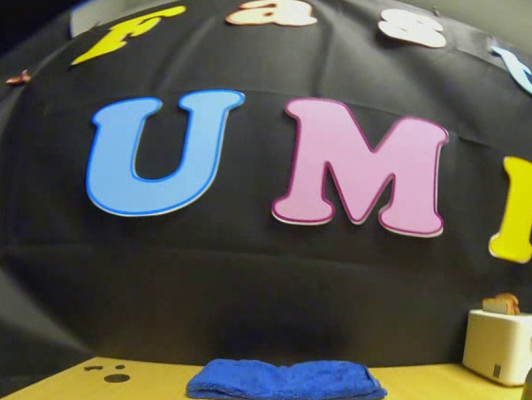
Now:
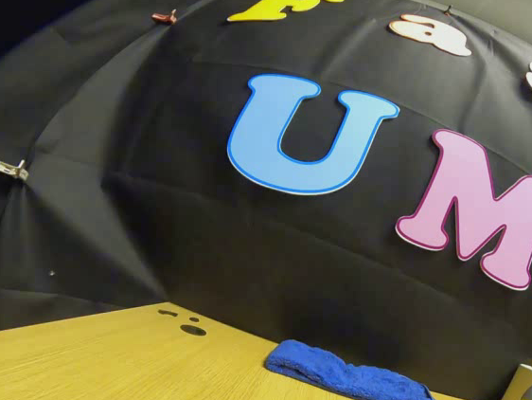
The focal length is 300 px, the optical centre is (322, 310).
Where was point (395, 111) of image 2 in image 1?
[240, 98]
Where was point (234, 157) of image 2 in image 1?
[95, 197]
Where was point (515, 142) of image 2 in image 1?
[379, 89]
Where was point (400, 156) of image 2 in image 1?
[258, 140]
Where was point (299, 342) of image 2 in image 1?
[224, 359]
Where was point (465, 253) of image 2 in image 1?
[358, 215]
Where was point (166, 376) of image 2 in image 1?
out of view
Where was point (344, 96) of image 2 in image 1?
[184, 100]
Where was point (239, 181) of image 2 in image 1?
[108, 219]
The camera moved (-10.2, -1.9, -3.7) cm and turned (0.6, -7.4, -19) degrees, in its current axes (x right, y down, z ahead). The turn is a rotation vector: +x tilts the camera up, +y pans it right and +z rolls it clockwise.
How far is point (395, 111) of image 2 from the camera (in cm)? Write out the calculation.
Same point in image 1: (240, 98)
Lens distortion: too large to triangulate
Depth ~ 51.7 cm
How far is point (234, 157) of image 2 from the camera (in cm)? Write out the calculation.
Same point in image 1: (95, 197)
Lens distortion: too large to triangulate
Depth ~ 52.5 cm
